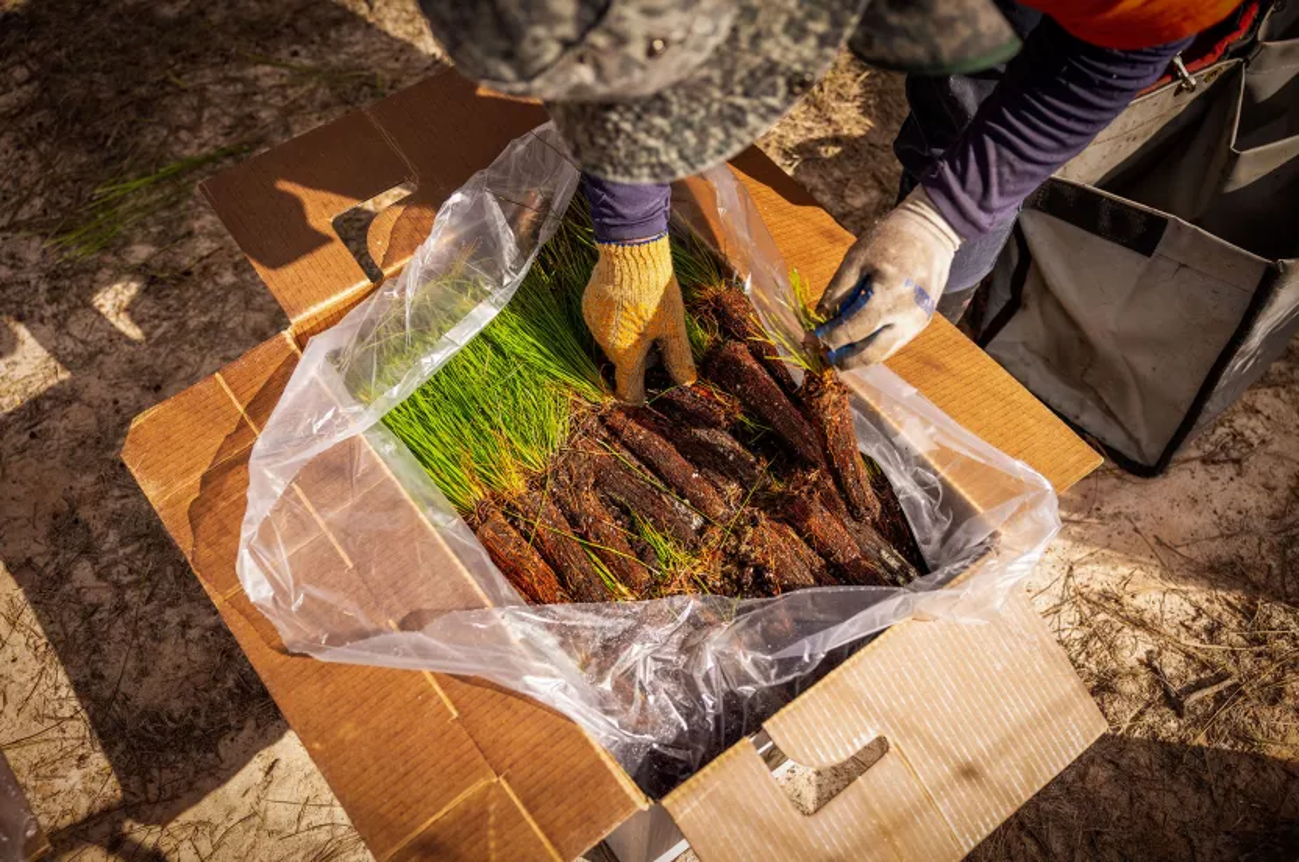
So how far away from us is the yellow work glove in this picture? Roughly 79.2 cm.
